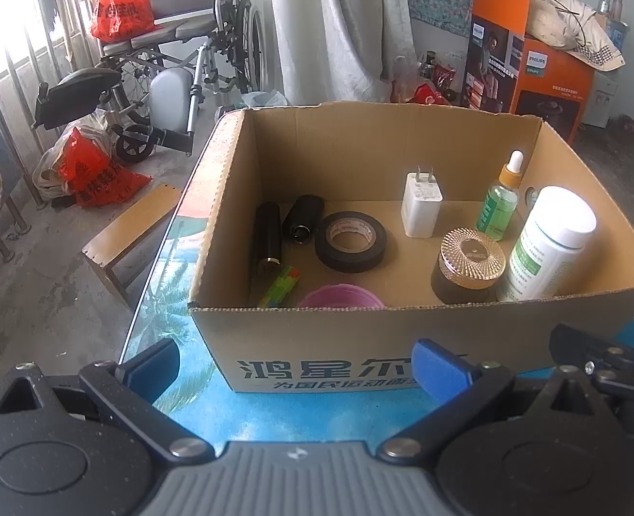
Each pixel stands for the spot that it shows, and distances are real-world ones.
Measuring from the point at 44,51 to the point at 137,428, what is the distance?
184.5 cm

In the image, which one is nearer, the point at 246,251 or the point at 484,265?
the point at 484,265

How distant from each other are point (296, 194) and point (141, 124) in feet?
4.166

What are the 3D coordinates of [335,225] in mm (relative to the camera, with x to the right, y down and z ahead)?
(18, -32, 350)

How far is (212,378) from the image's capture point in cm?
25.9

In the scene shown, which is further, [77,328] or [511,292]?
[77,328]

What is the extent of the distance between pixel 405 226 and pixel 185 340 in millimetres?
234

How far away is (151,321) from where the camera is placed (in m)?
0.293

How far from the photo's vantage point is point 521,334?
200 mm

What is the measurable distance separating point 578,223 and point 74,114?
115.6 centimetres

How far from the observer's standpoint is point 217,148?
1.561ft

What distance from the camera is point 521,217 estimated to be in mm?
374

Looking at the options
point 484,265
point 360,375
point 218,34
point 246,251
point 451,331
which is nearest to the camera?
point 451,331

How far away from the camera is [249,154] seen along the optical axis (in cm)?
31.1

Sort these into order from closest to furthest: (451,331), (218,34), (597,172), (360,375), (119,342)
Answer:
1. (451,331)
2. (360,375)
3. (119,342)
4. (218,34)
5. (597,172)

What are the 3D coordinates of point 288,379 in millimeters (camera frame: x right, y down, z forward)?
(-18, 81, 232)

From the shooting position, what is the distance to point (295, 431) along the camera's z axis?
0.234 metres

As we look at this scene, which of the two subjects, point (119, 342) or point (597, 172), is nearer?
point (119, 342)

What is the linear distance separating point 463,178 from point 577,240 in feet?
0.598

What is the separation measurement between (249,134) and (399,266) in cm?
18.2

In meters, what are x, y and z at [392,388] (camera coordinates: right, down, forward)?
(0.056, 0.096, 0.252)

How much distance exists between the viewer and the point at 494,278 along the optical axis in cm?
26.1

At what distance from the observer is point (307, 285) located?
0.320 meters
